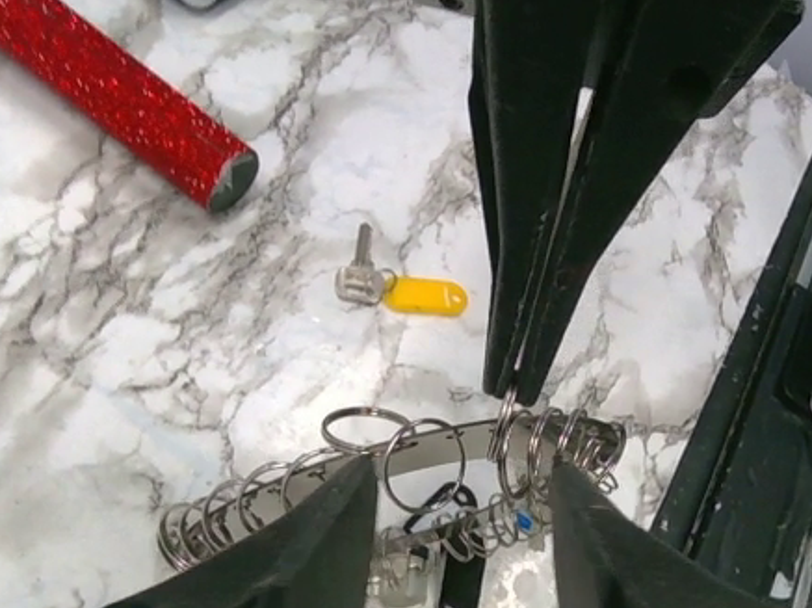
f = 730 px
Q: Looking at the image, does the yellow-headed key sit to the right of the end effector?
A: No.
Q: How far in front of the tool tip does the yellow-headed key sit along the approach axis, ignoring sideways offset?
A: 21.2 cm.
